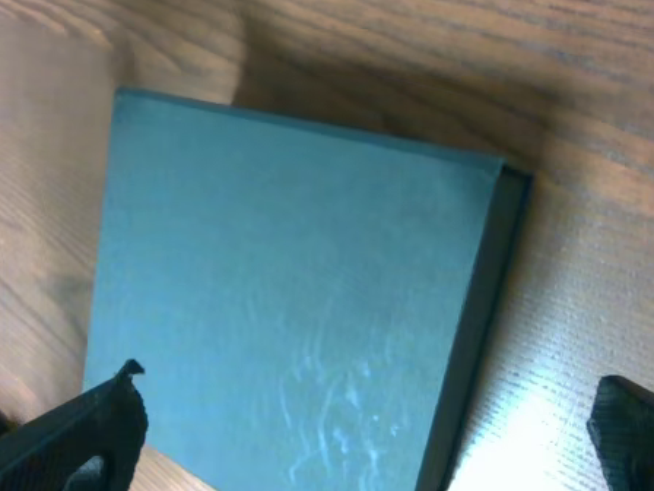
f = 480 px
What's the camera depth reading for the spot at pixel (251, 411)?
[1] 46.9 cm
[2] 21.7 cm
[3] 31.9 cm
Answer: 2
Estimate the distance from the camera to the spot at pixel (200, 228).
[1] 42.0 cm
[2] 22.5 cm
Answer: 2
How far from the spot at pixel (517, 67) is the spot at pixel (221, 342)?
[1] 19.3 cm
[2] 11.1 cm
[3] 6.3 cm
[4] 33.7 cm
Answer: 1
